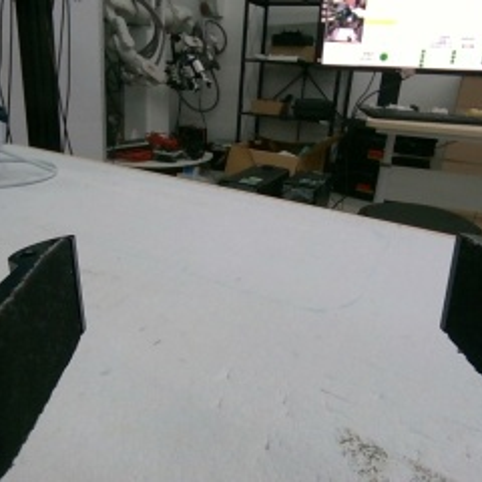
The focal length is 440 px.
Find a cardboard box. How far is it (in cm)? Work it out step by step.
Pixel: (298, 155)
Endpoints: (227, 159), (325, 154)
Span in the image = √((325 - 227)² + (159 - 154)²) = 98 px
Physical span ≈ 61.8 cm
Depth = focal length · physical span / span in the image = 440 · 61.8 / 98 = 277.5 cm
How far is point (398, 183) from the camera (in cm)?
177.8
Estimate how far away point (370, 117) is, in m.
1.443
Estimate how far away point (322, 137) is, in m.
3.100
